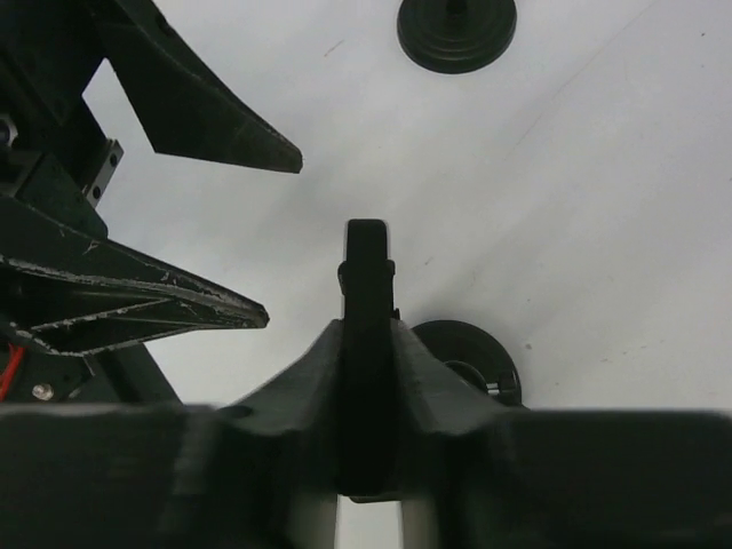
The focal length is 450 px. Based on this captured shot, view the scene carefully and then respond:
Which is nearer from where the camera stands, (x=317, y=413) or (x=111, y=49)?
(x=317, y=413)

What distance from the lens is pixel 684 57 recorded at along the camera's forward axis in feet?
1.293

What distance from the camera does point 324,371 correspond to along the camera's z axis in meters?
0.097

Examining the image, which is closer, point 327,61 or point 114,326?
point 114,326

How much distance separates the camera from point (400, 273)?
1.252ft

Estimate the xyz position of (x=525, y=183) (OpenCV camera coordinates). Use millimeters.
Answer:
(133, -82, 386)

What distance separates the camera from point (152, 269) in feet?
0.502

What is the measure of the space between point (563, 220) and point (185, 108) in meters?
0.301

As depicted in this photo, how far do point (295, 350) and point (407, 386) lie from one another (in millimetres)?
301

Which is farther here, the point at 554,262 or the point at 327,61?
the point at 327,61

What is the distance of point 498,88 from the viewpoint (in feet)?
1.352

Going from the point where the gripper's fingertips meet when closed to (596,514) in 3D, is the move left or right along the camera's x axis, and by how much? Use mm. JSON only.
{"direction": "right", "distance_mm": 16}

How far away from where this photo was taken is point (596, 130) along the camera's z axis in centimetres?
38.9

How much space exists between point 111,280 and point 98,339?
0.045m

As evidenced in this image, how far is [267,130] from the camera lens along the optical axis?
0.208 metres

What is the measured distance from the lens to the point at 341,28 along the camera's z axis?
453 millimetres

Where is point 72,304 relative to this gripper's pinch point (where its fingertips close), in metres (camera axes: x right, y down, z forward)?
(-0.108, -0.007, 0.012)

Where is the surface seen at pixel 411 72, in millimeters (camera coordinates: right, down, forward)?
(38, -198, 429)

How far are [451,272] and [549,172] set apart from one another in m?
0.124

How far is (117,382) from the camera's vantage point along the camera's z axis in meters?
0.392

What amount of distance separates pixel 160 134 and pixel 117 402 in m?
0.272

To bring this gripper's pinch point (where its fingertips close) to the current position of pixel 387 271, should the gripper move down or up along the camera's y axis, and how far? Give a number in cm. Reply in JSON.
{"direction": "up", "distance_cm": 1.9}

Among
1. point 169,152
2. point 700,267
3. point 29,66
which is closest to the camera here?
point 29,66

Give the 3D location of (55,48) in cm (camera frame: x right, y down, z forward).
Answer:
(-11.8, -8.6, 16.6)

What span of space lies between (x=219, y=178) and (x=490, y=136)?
0.843 feet

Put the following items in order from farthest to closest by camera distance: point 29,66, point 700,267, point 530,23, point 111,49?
point 530,23
point 700,267
point 111,49
point 29,66

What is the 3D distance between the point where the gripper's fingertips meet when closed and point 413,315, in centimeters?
22.6
